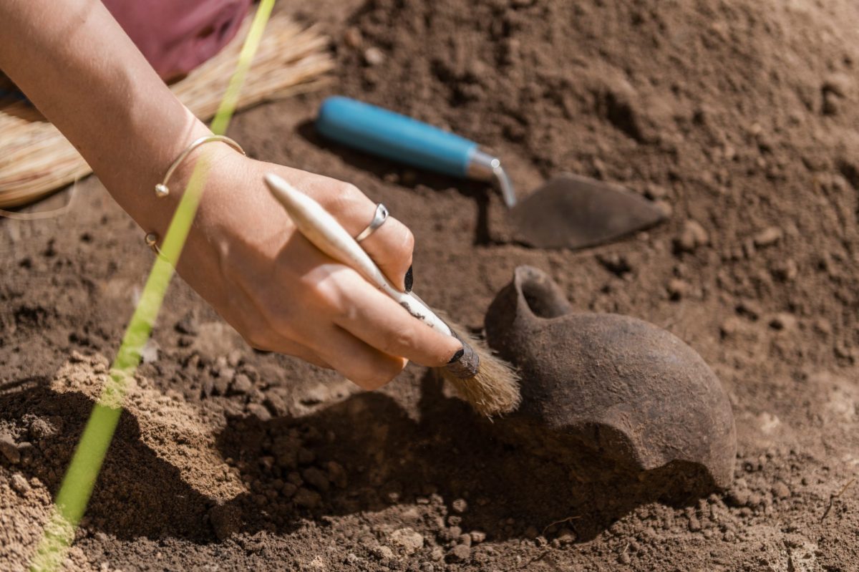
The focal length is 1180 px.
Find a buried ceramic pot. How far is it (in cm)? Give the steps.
Location: (611, 381)
Edges: (489, 308), (734, 455)
Span in pixels = √((734 - 489)² + (455 - 308)²) = 286 px
True span ≈ 14.6 cm
Depth = focal length · true span / span in pixels = 1180 · 14.6 / 286 = 60.2 cm
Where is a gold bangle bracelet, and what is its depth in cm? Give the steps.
Location: (172, 167)
Edges: (143, 239), (213, 134)
Span in pixels = √((213 - 143)² + (239 - 134)²) = 126 px
True span ≈ 5.9 cm
Depth = focal length · true span / span in pixels = 1180 · 5.9 / 126 = 55.3 cm
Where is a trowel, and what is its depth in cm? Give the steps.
Location: (465, 158)
Edges: (321, 112), (646, 228)
Span in pixels = √((646 - 321)² + (228 - 112)²) = 345 px
True span ≈ 23.6 cm
Depth = focal length · true span / span in pixels = 1180 · 23.6 / 345 = 80.7 cm
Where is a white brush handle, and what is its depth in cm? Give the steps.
Location: (344, 246)
Edges: (265, 177), (452, 334)
Span in pixels = √((452 - 265)² + (334 - 177)²) = 244 px
True span ≈ 10.7 cm
Depth = focal length · true span / span in pixels = 1180 · 10.7 / 244 = 51.7 cm
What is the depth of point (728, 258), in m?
0.783
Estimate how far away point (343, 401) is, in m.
0.697
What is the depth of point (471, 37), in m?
0.883
